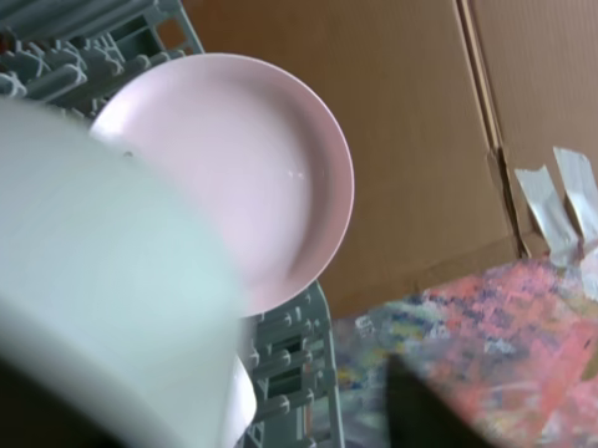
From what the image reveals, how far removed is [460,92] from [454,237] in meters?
0.246

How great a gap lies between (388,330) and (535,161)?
40.7 centimetres

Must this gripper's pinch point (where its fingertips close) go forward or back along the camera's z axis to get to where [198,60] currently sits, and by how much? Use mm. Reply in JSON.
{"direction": "forward", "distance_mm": 148}

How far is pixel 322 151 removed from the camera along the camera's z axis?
0.291 metres

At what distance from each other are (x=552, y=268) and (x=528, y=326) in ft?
0.435

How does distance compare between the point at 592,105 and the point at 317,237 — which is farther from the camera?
the point at 592,105

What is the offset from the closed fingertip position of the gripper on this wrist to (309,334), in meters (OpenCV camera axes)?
(0.014, 0.111, 0.437)

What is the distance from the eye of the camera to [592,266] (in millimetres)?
741

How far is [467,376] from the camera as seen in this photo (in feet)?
2.761

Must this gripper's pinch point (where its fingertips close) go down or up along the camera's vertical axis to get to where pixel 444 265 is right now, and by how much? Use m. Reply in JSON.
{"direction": "down", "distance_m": 0.042}

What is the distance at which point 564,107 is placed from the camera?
63.1 cm

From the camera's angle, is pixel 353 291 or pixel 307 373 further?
pixel 353 291

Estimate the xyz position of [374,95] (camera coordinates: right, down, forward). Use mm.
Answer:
(119, -202, 634)

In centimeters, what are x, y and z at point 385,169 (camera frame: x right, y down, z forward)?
(14.5, -9.0, 67.4)

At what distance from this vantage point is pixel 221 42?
0.613 meters

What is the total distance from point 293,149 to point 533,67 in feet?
1.700

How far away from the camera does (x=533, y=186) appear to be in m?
0.677

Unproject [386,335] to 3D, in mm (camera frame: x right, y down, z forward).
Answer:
(176, 223, 806)

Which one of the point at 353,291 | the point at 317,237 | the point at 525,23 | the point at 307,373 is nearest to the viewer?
the point at 317,237

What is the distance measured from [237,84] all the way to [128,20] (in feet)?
0.729

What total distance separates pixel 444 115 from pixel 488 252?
0.263 metres

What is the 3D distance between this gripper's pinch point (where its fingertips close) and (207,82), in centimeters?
21.2

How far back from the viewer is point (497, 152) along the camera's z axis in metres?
0.659

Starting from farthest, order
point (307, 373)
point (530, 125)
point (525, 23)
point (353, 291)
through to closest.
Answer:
point (353, 291), point (530, 125), point (525, 23), point (307, 373)

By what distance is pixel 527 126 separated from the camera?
0.642 metres

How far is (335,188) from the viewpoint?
30.1cm

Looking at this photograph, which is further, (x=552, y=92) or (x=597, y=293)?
(x=597, y=293)
